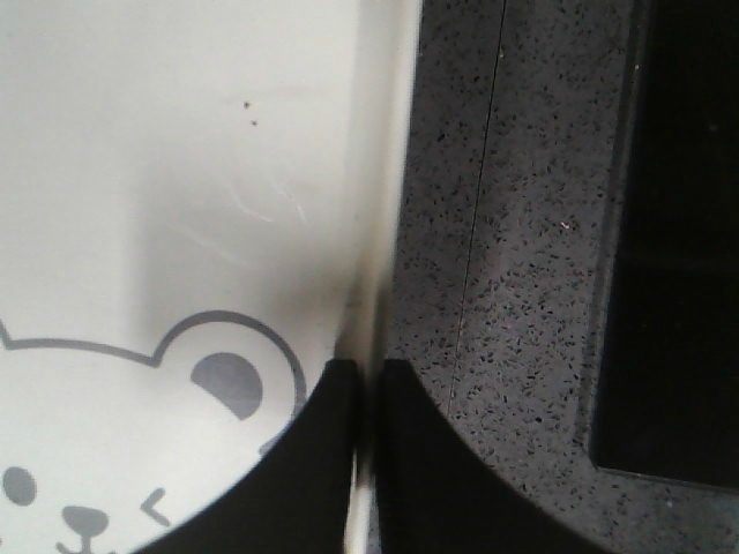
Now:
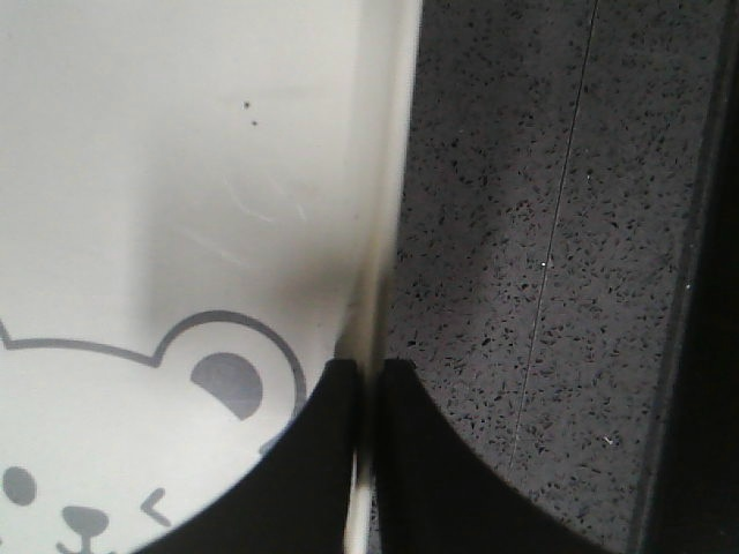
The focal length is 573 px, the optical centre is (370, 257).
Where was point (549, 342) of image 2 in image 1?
[503, 135]
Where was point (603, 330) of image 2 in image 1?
[556, 120]
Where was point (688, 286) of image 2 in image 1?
[639, 70]
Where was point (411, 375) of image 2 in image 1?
on the gripper
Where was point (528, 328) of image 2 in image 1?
[482, 123]
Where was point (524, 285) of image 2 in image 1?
[477, 80]
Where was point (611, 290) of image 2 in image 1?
[563, 79]
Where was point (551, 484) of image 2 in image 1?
[510, 275]
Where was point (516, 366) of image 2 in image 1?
[472, 161]
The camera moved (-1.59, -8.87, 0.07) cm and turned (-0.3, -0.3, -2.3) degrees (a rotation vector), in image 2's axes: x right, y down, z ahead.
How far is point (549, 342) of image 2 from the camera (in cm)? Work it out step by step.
In image 1: (503, 135)
Lens distortion: small
With the camera's turn undone = (503, 135) rotated by (0.3, 0.3, 2.3) degrees = (511, 137)
Disparity in y = 137 - 342 = -205 px
Pixels from centre = 137 - 257 = -120 px
Depth = (focal length × move down - pixels from centre × move ahead) / disparity = (573 × (-8.87) - (-120) × 0.07) / (-205) = (-5082.51 - (-8.4)) / (-205) = -5074.11 / (-205) = 24.8 cm
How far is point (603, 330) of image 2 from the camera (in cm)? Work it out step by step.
In image 1: (556, 120)
Lens distortion: small
With the camera's turn undone = (556, 120) rotated by (0.3, 0.3, 2.3) degrees = (565, 124)
Disparity in y = 124 - 330 = -206 px
Pixels from centre = 124 - 257 = -133 px
Depth = (focal length × move down - pixels from centre × move ahead) / disparity = (573 × (-8.87) - (-133) × 0.07) / (-206) = (-5082.51 - (-9.31)) / (-206) = -5073.2 / (-206) = 24.6 cm
